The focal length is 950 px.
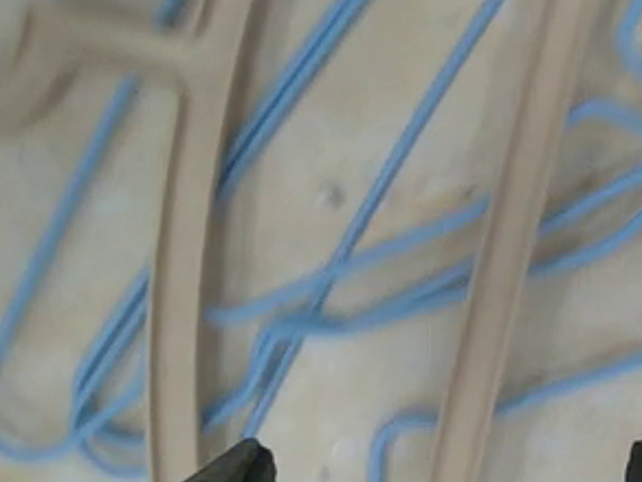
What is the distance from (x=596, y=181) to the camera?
292 millimetres

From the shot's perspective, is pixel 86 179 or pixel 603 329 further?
pixel 86 179

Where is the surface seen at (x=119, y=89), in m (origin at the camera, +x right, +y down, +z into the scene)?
(-0.060, -0.046, 0.315)

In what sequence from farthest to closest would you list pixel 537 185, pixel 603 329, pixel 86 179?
pixel 86 179, pixel 603 329, pixel 537 185

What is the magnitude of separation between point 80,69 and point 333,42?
7.9 cm

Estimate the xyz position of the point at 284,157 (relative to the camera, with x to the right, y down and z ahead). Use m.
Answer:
(-0.010, -0.026, 0.308)

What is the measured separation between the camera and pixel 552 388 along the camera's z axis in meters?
0.296

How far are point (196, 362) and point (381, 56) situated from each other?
11.3cm

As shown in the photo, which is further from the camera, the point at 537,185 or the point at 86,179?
the point at 86,179

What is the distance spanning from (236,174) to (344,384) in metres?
0.074

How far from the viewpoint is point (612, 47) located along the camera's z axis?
0.291 metres

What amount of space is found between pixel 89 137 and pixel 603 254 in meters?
0.166

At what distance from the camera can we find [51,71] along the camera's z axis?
318 millimetres

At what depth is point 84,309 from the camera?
0.319m

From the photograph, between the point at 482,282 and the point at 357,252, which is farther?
the point at 357,252

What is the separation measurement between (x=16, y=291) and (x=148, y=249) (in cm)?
4.4

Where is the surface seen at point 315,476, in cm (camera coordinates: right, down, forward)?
(-0.1, 7.7, 30.9)

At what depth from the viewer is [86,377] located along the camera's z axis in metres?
0.320

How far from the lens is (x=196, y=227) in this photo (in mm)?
309

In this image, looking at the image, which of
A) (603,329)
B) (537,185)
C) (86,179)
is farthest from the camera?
(86,179)

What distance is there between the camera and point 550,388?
0.973 ft

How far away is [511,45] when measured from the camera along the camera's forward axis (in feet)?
0.970

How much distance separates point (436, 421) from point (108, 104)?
14.3 cm
